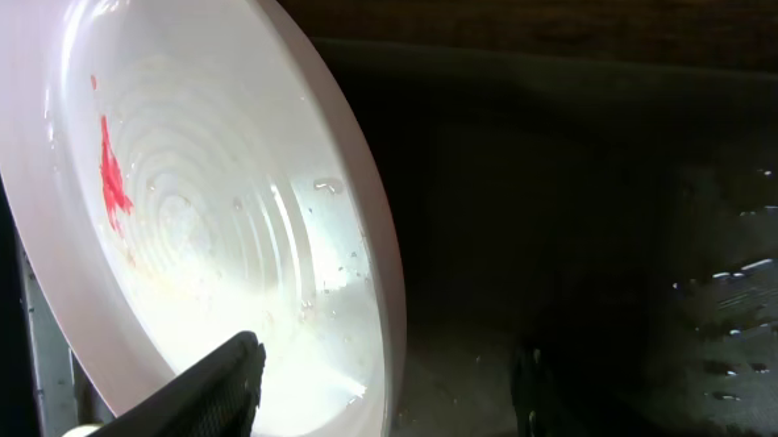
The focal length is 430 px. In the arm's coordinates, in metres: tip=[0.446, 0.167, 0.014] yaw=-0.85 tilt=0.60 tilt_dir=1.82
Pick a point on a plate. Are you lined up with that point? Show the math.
Plate: at (194, 187)
Spot straight below the gripper: (422, 322)
Error right in the image ~ -0.073 m
Error up in the image ~ 0.031 m
Image right, in the arm's axes = (cos(yaw), sin(yaw)) = (cos(-0.85), sin(-0.85)) = (0.660, -0.751)
Image up, in the arm's axes = (-sin(yaw), cos(yaw)) = (0.751, 0.660)
Move = error right * image right + error up * image up = -0.073 * (0.660, -0.751) + 0.031 * (0.751, 0.660) = (-0.025, 0.075) m
Target = tip + move = (0.446, 0.167) + (-0.025, 0.075) = (0.421, 0.242) m
Distance to move = sqrt((-0.025)**2 + 0.075**2) = 0.079 m
Lined up (within 0.02 m)? 0.079 >= 0.02, so no
